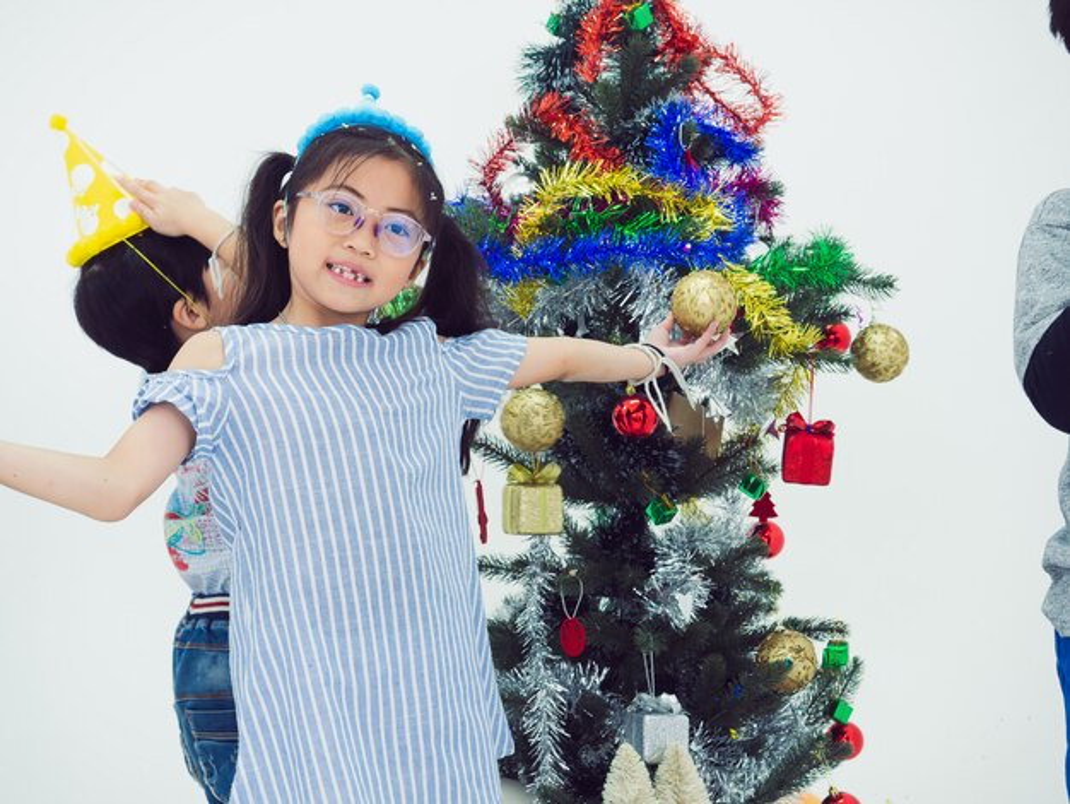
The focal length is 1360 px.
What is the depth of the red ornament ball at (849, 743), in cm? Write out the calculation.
Opposite edges: (849, 722), (849, 760)
Real size ~ 4.4 cm
Size in the image = 760 - 722 = 38 px
Distance from the camera = focal length * real size / size in the image = 1360 * 4.4 / 38 = 157.5 cm
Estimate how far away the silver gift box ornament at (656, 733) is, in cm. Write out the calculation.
Opposite edges: (650, 694), (650, 765)
Real size ~ 7.3 cm
Size in the image = 765 - 694 = 71 px
Distance from the camera = focal length * real size / size in the image = 1360 * 7.3 / 71 = 139.8 cm
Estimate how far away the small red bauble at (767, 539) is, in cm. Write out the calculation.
Opposite edges: (758, 523), (778, 555)
Real size ~ 4.5 cm
Size in the image = sqrt((778 - 758)**2 + (555 - 523)**2) = 38 px
Distance from the camera = focal length * real size / size in the image = 1360 * 4.5 / 38 = 161.1 cm
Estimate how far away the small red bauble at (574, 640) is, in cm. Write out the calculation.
Opposite edges: (572, 616), (572, 658)
Real size ~ 4.5 cm
Size in the image = 658 - 616 = 42 px
Distance from the camera = focal length * real size / size in the image = 1360 * 4.5 / 42 = 145.7 cm
